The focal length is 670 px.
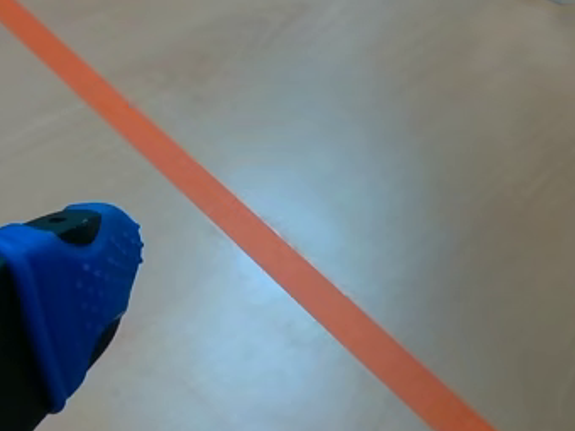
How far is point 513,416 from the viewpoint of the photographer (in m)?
0.289

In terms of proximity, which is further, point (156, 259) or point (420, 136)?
point (420, 136)

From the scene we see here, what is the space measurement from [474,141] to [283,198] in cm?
12.1

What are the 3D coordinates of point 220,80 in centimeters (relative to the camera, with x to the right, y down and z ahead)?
(-4.2, -8.6, 42.7)

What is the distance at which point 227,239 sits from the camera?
35.3 centimetres

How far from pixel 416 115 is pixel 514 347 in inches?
6.25

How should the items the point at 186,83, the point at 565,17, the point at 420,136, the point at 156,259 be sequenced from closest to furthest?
1. the point at 156,259
2. the point at 420,136
3. the point at 186,83
4. the point at 565,17

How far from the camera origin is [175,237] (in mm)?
355

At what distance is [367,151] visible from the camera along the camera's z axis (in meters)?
0.387

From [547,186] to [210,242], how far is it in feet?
0.624

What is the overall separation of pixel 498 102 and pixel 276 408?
0.236 m

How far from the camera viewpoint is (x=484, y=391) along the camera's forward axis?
0.297 m

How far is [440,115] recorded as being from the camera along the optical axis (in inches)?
15.86

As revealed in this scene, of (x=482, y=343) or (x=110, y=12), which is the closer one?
(x=482, y=343)

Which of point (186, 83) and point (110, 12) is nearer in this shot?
point (186, 83)

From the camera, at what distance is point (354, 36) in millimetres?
450

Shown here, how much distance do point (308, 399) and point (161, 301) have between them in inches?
3.46

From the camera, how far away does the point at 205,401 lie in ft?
0.987

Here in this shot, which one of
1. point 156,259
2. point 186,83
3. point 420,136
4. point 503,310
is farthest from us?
point 186,83

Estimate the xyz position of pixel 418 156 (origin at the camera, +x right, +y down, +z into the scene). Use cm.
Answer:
(7.7, -3.5, 38.3)

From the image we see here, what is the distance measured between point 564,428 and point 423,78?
0.232 m

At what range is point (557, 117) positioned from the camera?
39.9cm

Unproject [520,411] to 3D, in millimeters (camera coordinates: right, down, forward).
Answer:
(104, 88, 291)
